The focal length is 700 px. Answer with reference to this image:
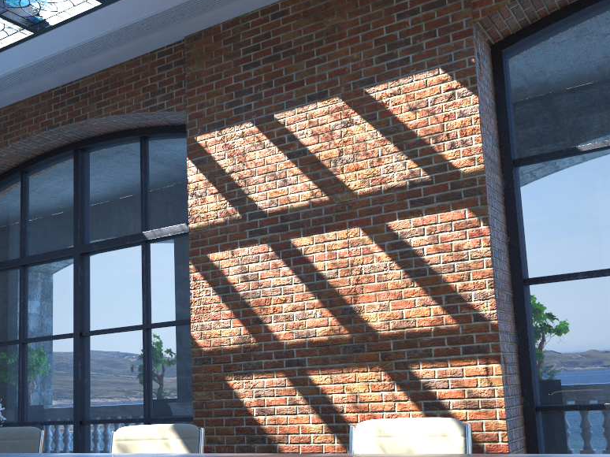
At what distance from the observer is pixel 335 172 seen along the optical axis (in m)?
4.97

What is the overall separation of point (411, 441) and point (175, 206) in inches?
160

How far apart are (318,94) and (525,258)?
6.17ft

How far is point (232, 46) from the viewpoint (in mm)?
5682

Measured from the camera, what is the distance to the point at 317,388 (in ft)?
15.6

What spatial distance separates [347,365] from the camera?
15.3 feet

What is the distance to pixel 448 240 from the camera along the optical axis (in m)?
4.43

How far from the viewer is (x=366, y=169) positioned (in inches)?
191

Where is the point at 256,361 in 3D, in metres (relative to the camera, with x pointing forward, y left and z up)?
(5.06, 0.35, -0.97)

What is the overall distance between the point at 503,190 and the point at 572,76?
866 mm

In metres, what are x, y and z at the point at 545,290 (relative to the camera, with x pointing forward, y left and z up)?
(4.51, -1.58, -0.40)

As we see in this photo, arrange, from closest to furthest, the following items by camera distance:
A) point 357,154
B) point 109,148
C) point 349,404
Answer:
point 349,404 → point 357,154 → point 109,148

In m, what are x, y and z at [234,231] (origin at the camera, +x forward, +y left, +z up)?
(5.37, 0.54, -0.02)

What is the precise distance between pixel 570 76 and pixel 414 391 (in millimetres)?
2333

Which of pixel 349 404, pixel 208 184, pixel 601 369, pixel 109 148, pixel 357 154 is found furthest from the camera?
pixel 109 148

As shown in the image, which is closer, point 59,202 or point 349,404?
point 349,404

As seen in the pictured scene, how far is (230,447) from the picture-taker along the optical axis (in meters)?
5.06

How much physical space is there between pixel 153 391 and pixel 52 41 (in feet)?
10.1

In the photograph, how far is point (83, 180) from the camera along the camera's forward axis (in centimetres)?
711

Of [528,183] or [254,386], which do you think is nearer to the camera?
[528,183]

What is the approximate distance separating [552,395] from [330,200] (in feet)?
6.52

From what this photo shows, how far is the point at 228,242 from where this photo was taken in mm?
5385

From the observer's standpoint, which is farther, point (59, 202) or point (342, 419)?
point (59, 202)
